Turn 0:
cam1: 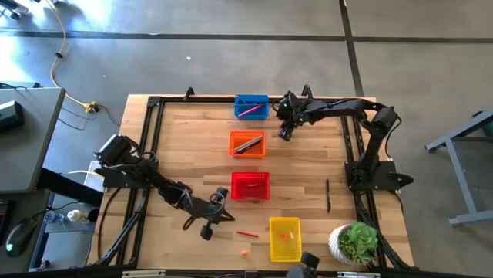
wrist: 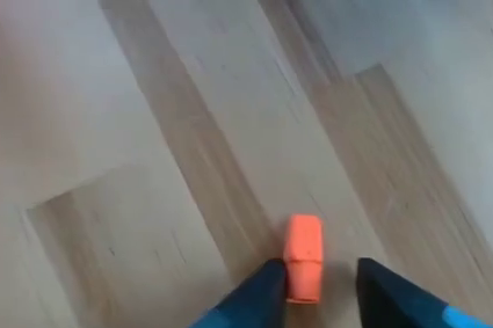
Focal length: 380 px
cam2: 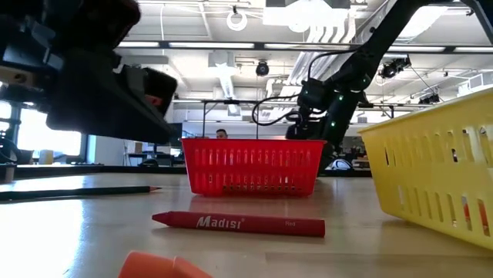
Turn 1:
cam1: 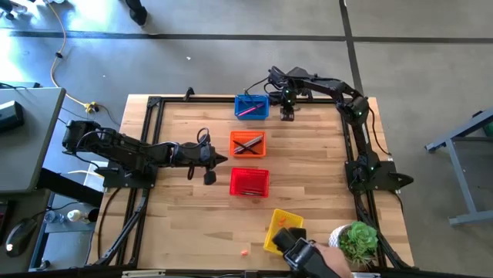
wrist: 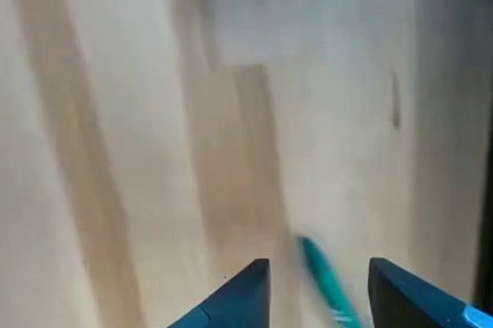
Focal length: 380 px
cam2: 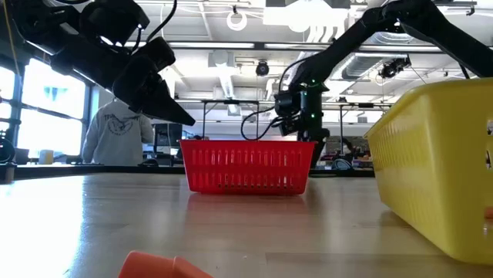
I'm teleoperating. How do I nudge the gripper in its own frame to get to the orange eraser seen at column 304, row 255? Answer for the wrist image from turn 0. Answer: Left by 0.7cm / up by 0.9cm / back by 0.6cm.
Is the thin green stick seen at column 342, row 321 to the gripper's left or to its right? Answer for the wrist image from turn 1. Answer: Right.
